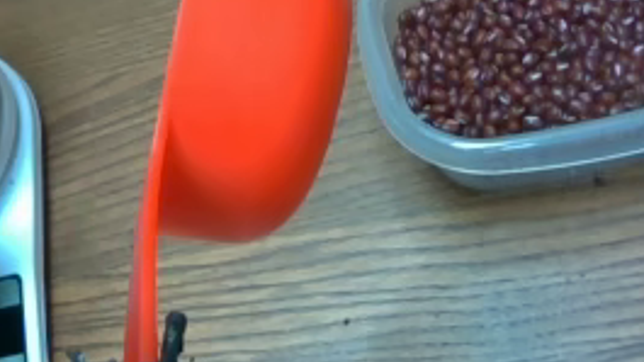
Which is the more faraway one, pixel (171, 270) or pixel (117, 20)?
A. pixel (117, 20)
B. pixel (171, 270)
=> A. pixel (117, 20)
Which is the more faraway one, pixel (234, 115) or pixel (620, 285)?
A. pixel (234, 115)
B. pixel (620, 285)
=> B. pixel (620, 285)
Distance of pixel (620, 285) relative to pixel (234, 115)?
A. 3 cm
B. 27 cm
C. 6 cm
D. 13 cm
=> B. 27 cm
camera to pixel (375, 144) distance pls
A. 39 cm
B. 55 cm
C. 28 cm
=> A. 39 cm
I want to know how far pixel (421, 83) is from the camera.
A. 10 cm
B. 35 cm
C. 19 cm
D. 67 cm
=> B. 35 cm
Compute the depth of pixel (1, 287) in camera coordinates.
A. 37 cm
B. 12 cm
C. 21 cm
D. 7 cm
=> A. 37 cm
